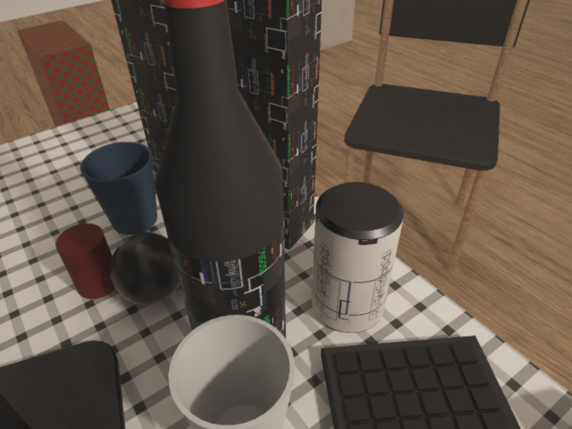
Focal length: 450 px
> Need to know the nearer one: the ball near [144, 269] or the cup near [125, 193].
The ball.
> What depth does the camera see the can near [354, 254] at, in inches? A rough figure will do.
13 inches.
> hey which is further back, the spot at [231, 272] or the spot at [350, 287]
The spot at [350, 287].
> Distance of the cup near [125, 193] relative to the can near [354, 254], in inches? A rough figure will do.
10 inches.
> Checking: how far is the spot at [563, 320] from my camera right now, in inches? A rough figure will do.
56 inches.
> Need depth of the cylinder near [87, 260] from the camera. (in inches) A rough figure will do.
16 inches.
